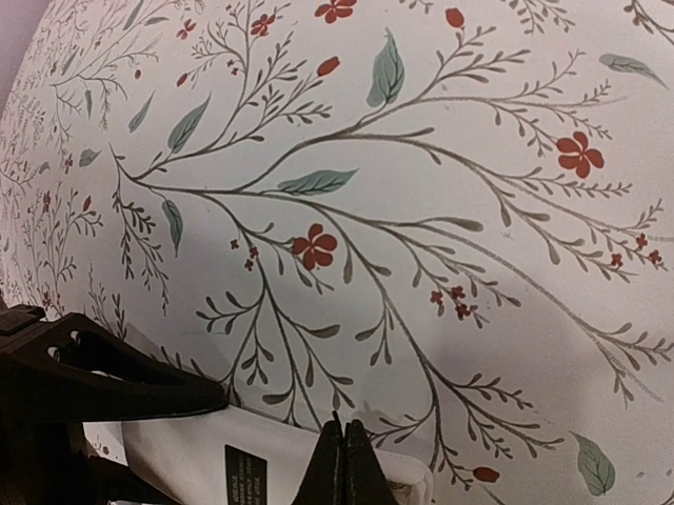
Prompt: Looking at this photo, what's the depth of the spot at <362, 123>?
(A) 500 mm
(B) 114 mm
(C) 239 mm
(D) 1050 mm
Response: B

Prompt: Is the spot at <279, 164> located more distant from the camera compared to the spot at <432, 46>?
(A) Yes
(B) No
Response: A

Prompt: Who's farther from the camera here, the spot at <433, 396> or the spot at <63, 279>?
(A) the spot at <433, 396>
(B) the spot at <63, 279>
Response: B

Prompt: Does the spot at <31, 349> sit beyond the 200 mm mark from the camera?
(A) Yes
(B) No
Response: B

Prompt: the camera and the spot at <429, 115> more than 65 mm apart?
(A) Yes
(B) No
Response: A

